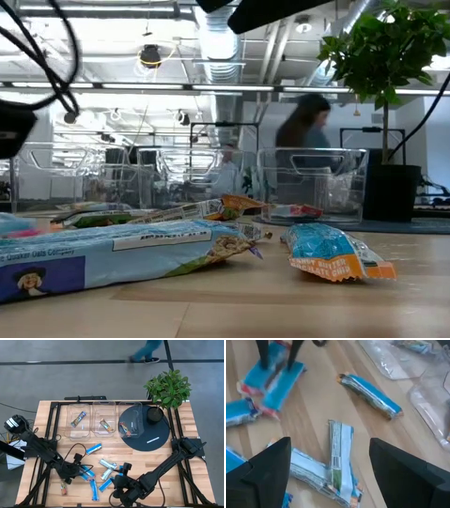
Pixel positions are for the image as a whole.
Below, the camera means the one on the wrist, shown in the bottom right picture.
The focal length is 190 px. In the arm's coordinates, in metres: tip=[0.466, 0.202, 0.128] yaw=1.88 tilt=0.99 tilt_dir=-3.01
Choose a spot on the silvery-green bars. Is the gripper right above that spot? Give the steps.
Silvery-green bars: at (337, 459)
Spot straight below the gripper: (289, 496)
Error right in the image ≈ 0.051 m
Error up in the image ≈ 0.039 m
Image right, in the arm's axes = (cos(yaw), sin(yaw)) = (cos(1.88), sin(1.88)) = (-0.304, 0.953)
Image up, in the arm's axes = (-sin(yaw), cos(yaw)) = (-0.953, -0.304)
Move = error right · image right + error up · image up = 0.051 · (-0.304, 0.953) + 0.039 · (-0.953, -0.304) = (-0.053, 0.037) m
Goal = tip + move = (0.466, 0.202) + (-0.053, 0.037) = (0.413, 0.239) m
Length of the move = √((-0.053)² + 0.037²) = 0.065 m
Lined up (within 0.02 m)? 0.065 ≥ 0.02, so no
